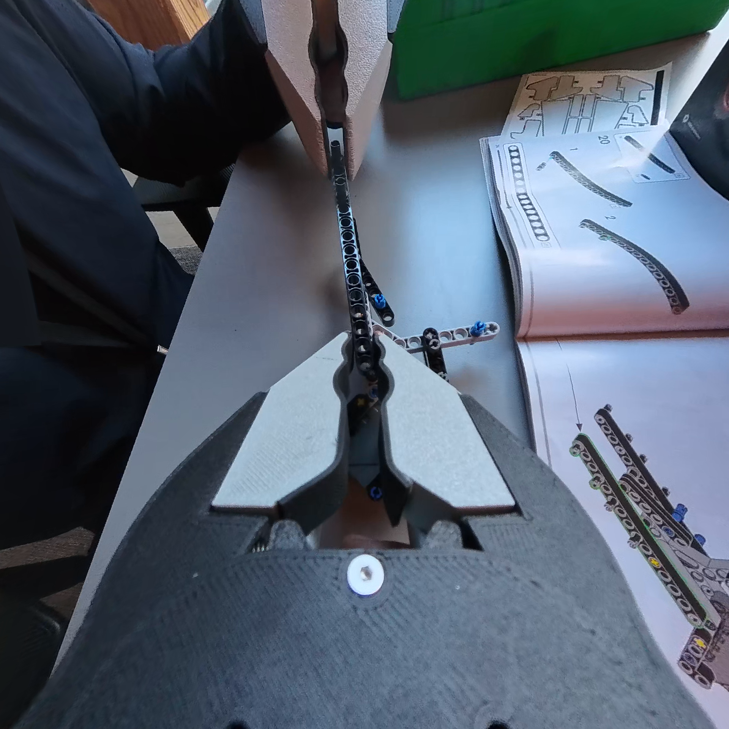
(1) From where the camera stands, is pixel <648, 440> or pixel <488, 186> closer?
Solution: Pixel <648, 440>.
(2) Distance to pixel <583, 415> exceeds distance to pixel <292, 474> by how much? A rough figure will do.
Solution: 3 in.
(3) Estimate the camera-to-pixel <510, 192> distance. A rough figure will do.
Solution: 9 in.
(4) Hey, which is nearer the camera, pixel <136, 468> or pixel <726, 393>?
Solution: Pixel <726, 393>.
